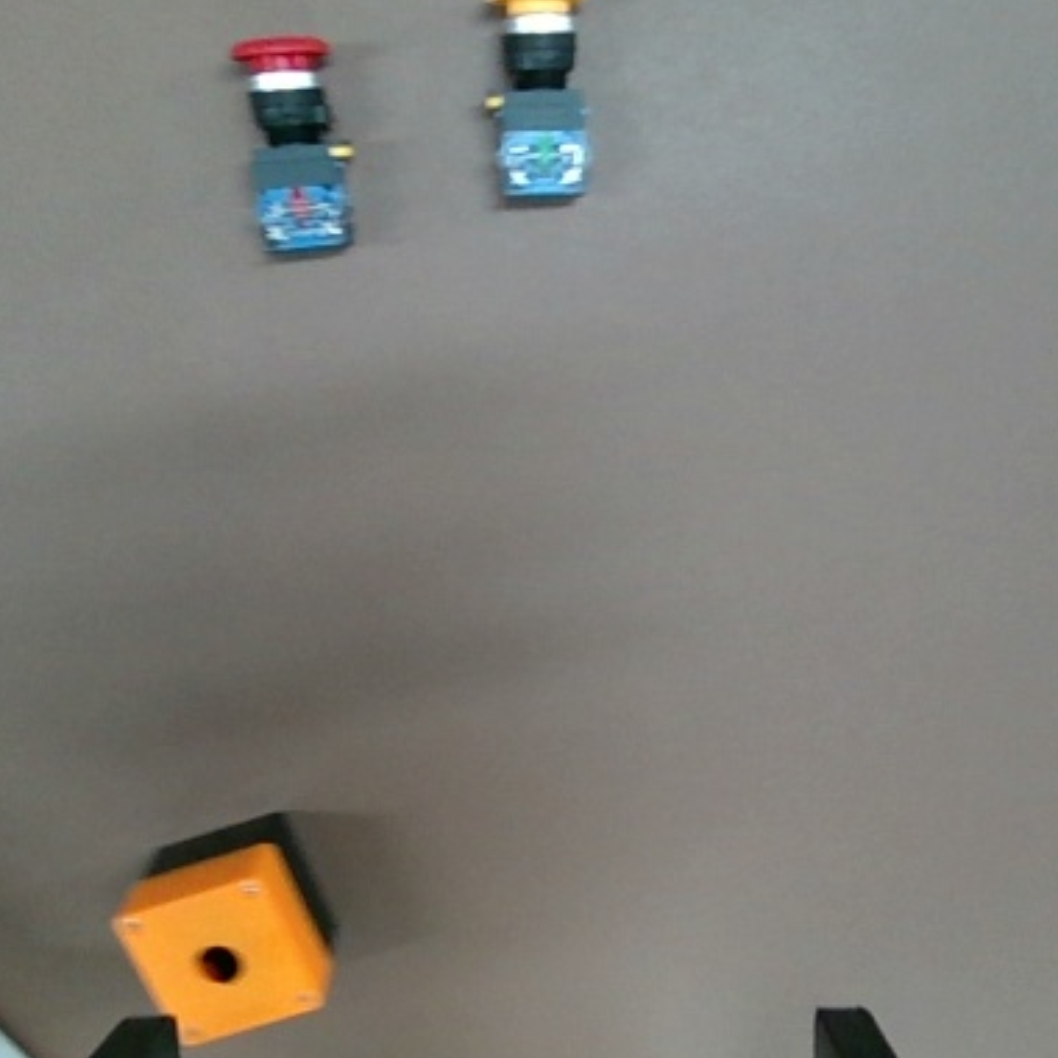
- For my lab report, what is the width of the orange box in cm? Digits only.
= 9.1
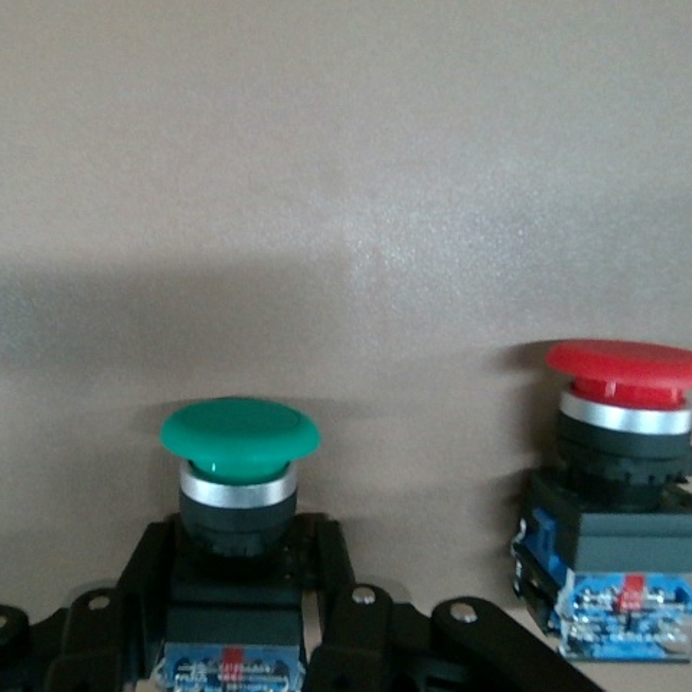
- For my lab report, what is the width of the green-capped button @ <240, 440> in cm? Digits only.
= 3.6
